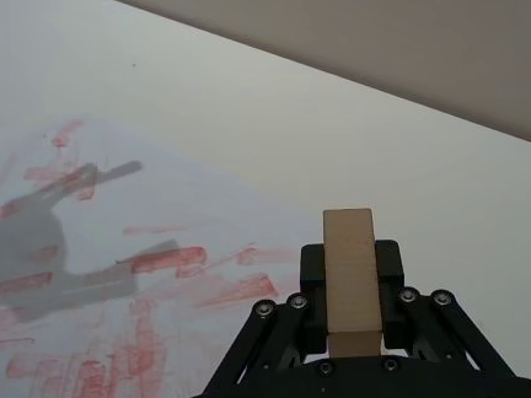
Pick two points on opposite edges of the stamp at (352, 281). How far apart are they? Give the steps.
Real size ≈ 1.6 cm
Edge pixels: (326, 283), (378, 281)
Apparent size = √((378 - 326)² + (283 - 281)²) = 52 px
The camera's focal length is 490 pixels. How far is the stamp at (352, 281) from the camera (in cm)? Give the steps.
Distance from the camera = focal length · real size / apparent size = 490 · 1.6 / 52 = 15.1 cm
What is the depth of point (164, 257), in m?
0.28
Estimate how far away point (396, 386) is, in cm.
10.4
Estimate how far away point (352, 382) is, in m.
0.11
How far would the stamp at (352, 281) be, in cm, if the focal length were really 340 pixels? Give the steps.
Distance from the camera = focal length · real size / apparent size = 340 · 1.6 / 52 = 10.5 cm
